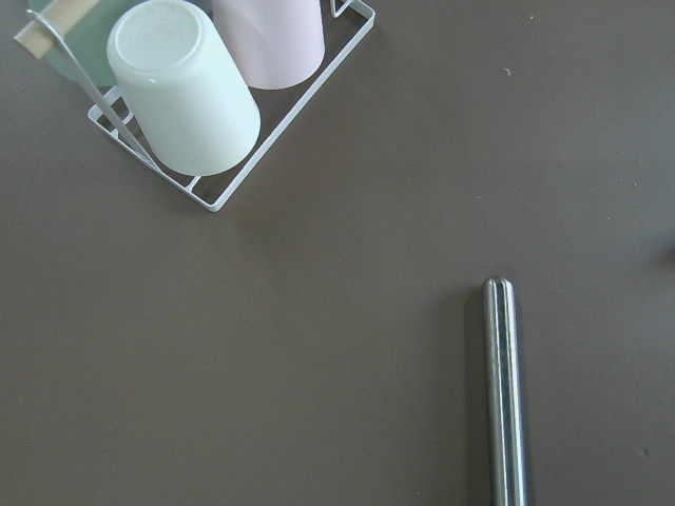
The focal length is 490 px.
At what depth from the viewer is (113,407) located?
365 millimetres

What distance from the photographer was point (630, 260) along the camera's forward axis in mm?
410

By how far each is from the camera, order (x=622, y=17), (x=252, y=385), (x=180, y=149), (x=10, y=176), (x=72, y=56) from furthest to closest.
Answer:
1. (x=622, y=17)
2. (x=10, y=176)
3. (x=252, y=385)
4. (x=180, y=149)
5. (x=72, y=56)

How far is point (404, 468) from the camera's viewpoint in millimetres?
366

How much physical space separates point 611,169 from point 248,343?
34.2 cm

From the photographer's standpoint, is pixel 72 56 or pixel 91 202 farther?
pixel 91 202

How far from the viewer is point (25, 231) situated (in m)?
0.390

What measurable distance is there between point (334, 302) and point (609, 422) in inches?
9.18

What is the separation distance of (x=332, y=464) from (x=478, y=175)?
0.261 m

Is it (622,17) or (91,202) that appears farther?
(622,17)

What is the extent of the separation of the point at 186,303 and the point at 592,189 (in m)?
0.352

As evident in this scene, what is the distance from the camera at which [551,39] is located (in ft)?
1.480

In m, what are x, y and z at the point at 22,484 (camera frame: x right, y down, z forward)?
(-0.227, 0.165, 0.351)

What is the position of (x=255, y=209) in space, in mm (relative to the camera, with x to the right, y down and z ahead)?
(-68, -38, 403)

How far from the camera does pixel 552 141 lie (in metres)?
0.429

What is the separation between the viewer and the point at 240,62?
1.033ft

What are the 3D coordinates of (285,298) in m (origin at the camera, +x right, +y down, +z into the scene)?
(-0.042, 0.034, 0.389)

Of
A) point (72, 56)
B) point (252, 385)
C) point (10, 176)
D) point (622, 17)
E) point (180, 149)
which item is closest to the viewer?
point (72, 56)

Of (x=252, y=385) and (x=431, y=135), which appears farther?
(x=431, y=135)

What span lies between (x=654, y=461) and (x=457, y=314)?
0.187m

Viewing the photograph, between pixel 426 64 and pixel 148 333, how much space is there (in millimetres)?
328

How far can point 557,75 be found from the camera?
44.3cm

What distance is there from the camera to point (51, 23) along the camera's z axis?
0.775 ft
